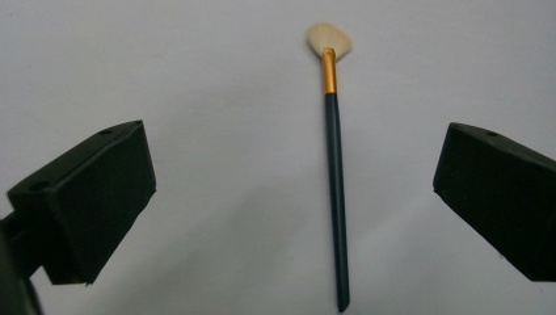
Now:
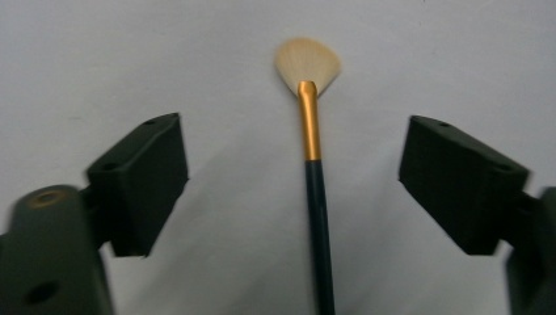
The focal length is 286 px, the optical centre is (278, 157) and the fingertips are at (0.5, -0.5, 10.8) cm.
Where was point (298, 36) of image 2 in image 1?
[324, 21]
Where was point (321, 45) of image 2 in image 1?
[340, 31]
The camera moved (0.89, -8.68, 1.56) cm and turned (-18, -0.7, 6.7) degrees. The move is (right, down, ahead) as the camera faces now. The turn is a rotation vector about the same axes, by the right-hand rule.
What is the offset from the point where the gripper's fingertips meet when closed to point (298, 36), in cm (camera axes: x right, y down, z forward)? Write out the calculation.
Same point in image 1: (324, 21)
Lens distortion: small
Corrected for the turn = (324, 21) rotated by (18, 0.7, -6.7) degrees = (313, -121)
Parallax in y = -121 − 36 = -157 px
Pixels from centre = -121 − 157 = -278 px
Depth = (focal length × move down − pixels from centre × move ahead) / parallax = (286 × (-8.68) − (-278) × 1.56) / (-157) = (-2482.48 − (-433.68)) / (-157) = -2048.8 / (-157) = 13.0 cm
Right of the camera = (x − centre x) × depth / focal length = (298 − 278) × 13.0 / 286 = 0.9 cm
Down from the camera = (y − centre y) × depth / focal length = (36 − 157) × 13.0 / 286 = -5.5 cm
From the fingertips = (right, down, depth) − fingertips = (0.9, -5.5, 13.0) − (0.5, -0.5, 10.8) = (0.4, -5.0, 2.2) cm
Between the fingers? no
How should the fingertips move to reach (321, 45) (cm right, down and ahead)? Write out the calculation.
Same point in image 1: (340, 31)
Lens distortion: small
Corrected for the turn = (340, 31) rotated by (18, 0.7, -6.7) degrees = (334, -108)
Parallax in y = -108 − 45 = -153 px
Pixels from centre = -108 − 157 = -265 px
Depth = (focal length × move down − pixels from centre × move ahead) / parallax = (286 × (-8.68) − (-265) × 1.56) / (-153) = (-2482.48 − (-413.4)) / (-153) = -2069.08 / (-153) = 13.5 cm
Right of the camera = (x − centre x) × depth / focal length = (321 − 278) × 13.5 / 286 = 2.0 cm
Down from the camera = (y − centre y) × depth / focal length = (45 − 157) × 13.5 / 286 = -5.3 cm
From the fingertips = (right, down, depth) − fingertips = (2.0, -5.3, 13.5) − (0.5, -0.5, 10.8) = (1.5, -4.8, 2.7) cm
Between the fingers? no
